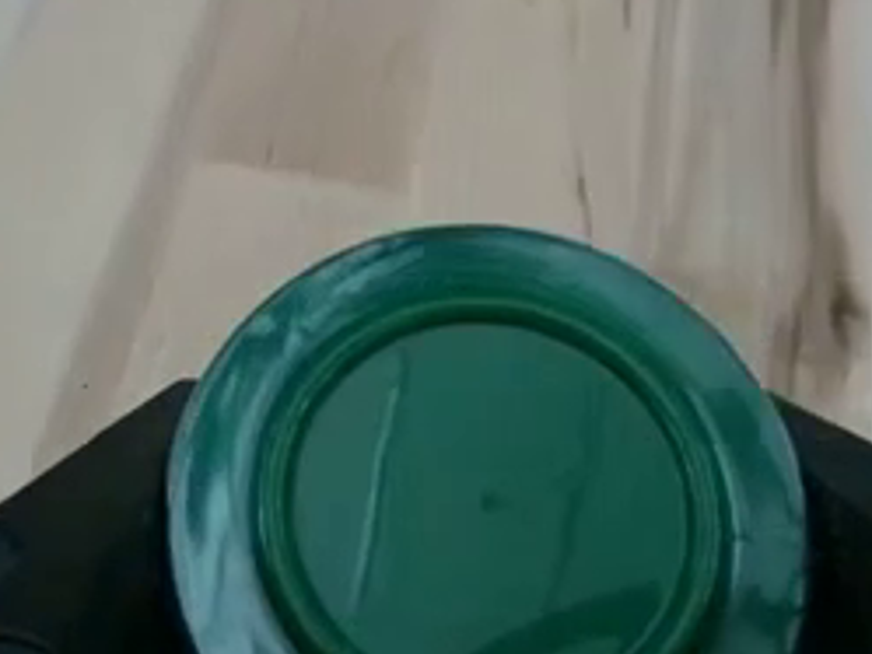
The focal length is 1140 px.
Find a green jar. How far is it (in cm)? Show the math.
Location: (488, 522)
Endpoints: (169, 543), (807, 543)
Size in the image = 807 - 169 = 638 px
Actual size: about 4.3 cm
Distance from the camera = focal length * actual size / size in the image = 1140 * 4.3 / 638 = 7.7 cm
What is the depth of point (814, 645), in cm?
7.9
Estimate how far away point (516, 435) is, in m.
0.078
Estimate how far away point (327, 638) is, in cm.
7.2
